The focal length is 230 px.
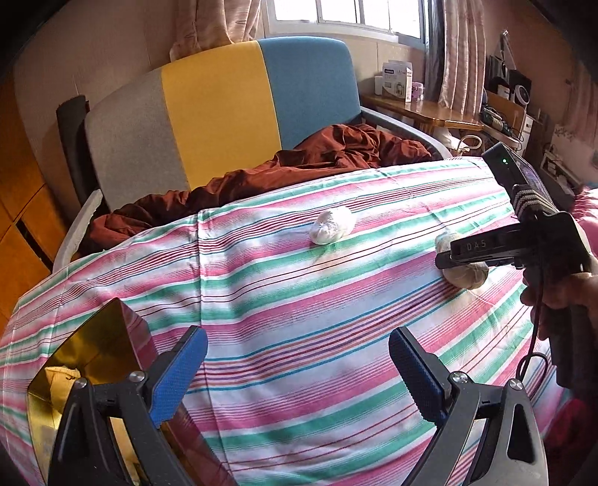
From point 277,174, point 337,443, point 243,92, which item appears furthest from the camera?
point 243,92

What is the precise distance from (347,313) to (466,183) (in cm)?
42.0

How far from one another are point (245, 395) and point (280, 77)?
908 mm

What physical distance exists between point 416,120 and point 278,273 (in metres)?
0.921

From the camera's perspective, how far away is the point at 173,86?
0.539 m

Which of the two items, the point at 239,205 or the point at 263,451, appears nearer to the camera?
the point at 263,451

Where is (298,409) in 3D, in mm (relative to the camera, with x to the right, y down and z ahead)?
(1, 123, 162)

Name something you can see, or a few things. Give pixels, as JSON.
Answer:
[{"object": "gold shiny box", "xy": [93, 351]}]

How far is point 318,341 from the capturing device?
204mm

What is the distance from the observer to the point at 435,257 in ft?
0.852

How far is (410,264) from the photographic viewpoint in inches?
10.05

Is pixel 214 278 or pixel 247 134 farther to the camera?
pixel 247 134

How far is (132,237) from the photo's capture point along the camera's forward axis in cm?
34.5

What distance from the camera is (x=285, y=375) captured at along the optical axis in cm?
18.4

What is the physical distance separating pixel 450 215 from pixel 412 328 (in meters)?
0.228

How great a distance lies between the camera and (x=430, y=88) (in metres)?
1.018

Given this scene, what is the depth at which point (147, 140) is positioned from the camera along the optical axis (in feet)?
2.005

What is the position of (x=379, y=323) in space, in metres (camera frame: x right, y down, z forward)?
(0.081, 0.061, 0.210)
